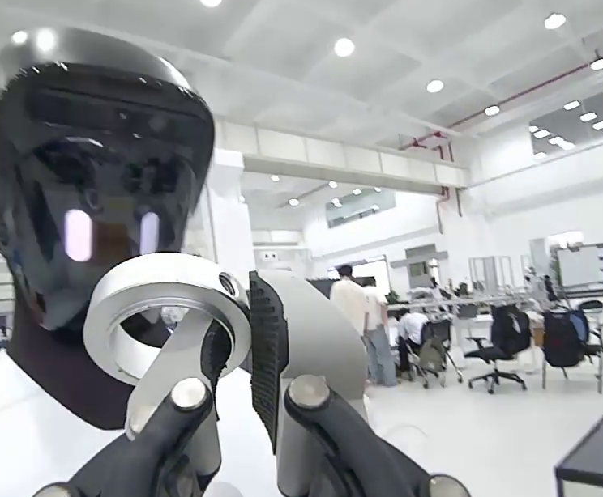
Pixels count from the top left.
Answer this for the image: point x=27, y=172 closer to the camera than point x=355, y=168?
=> yes
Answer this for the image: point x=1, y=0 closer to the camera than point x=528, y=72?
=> yes
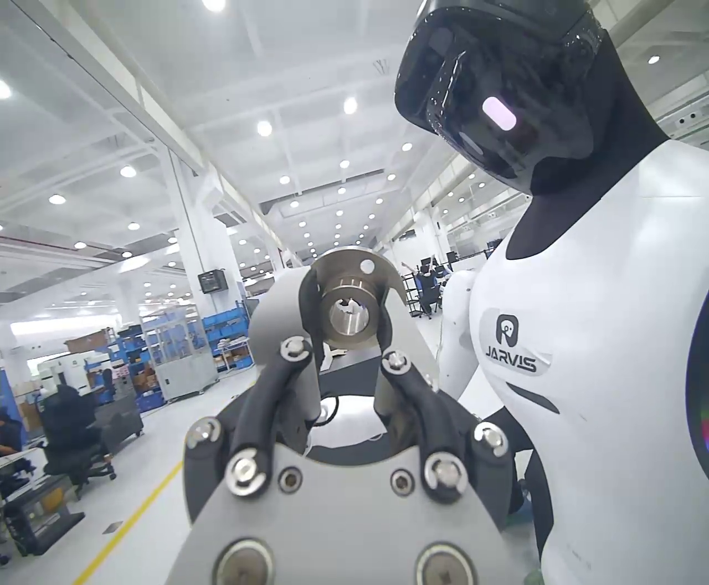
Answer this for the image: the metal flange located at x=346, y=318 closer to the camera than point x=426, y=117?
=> yes
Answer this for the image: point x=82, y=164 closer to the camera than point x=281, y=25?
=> no
